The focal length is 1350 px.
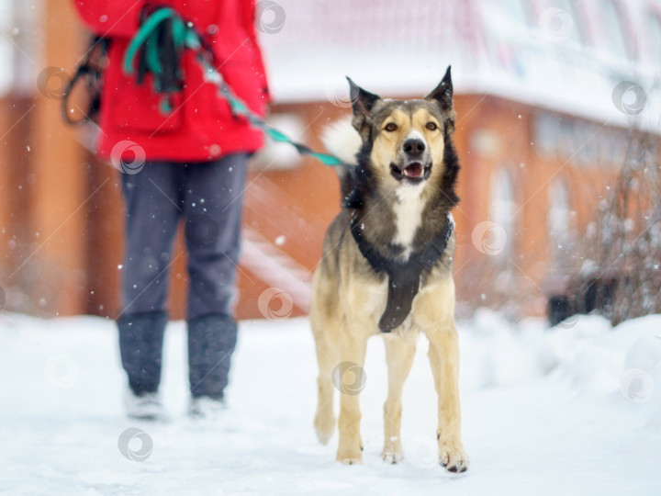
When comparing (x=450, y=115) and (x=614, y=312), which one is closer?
(x=450, y=115)

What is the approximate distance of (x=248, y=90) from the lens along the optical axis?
252 inches

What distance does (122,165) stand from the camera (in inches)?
241

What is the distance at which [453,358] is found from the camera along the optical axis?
457 cm

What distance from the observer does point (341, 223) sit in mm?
5723

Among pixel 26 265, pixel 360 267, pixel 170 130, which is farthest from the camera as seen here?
pixel 26 265

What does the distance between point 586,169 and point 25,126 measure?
15.2 metres

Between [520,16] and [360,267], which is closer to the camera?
[360,267]

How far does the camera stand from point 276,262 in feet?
70.8

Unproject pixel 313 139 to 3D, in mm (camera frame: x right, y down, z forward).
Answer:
(-259, -1661, 20609)

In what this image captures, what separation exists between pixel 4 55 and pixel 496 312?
1302 cm

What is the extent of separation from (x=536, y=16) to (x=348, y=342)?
1733 cm

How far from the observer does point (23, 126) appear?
74.4 ft

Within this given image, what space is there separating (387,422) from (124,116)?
6.49 feet

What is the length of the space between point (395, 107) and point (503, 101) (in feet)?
48.7

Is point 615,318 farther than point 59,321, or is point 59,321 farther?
point 59,321

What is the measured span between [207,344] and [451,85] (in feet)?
5.91

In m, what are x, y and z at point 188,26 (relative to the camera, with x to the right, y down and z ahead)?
(-0.65, -1.02, 6.21)

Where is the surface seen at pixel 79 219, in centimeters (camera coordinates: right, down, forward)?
(-416, -48, 2235)

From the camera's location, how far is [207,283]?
20.6 feet

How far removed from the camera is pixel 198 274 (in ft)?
20.7

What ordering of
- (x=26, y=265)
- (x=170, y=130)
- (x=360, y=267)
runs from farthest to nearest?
1. (x=26, y=265)
2. (x=170, y=130)
3. (x=360, y=267)

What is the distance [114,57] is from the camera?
632 centimetres
